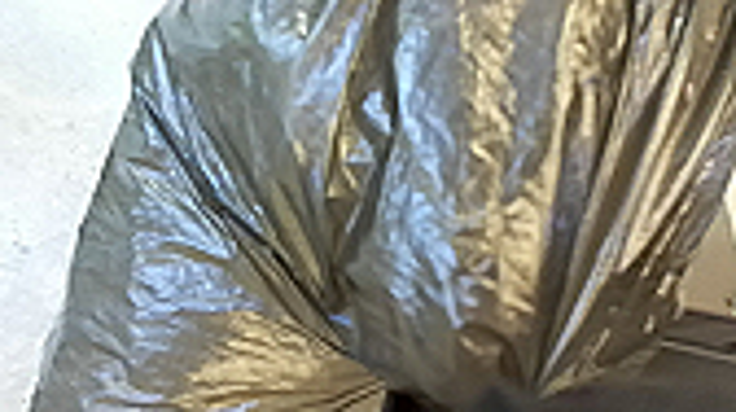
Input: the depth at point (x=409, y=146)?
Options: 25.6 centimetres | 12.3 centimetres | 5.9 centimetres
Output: 12.3 centimetres
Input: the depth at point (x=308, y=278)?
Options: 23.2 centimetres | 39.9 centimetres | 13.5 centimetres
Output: 13.5 centimetres
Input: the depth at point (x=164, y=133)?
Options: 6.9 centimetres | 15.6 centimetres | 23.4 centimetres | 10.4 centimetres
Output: 15.6 centimetres
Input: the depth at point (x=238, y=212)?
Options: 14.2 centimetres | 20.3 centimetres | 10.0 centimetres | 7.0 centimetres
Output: 14.2 centimetres
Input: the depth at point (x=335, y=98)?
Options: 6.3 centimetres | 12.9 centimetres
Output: 12.9 centimetres
